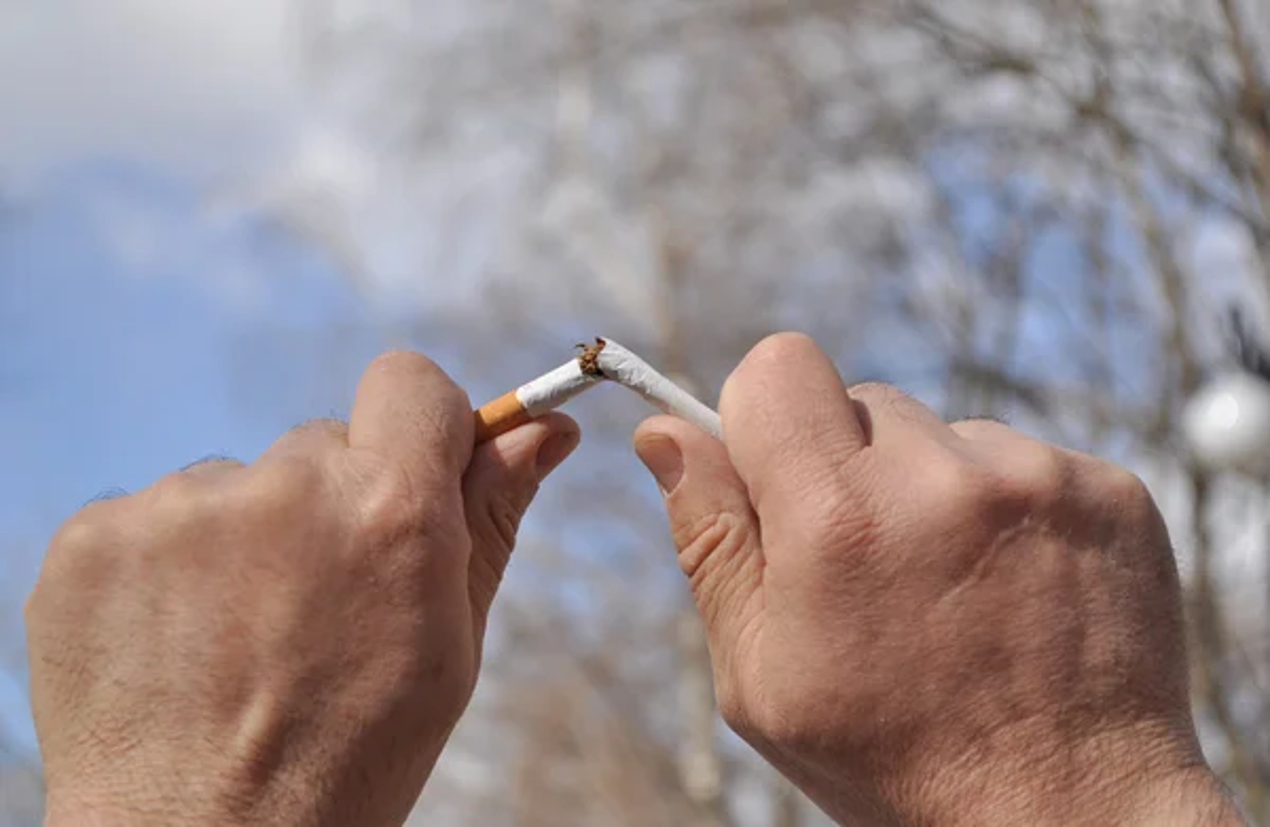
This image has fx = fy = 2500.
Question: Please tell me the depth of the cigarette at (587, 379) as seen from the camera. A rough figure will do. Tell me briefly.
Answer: The distance between the lens and the cigarette at (587, 379) is 0.58 m.

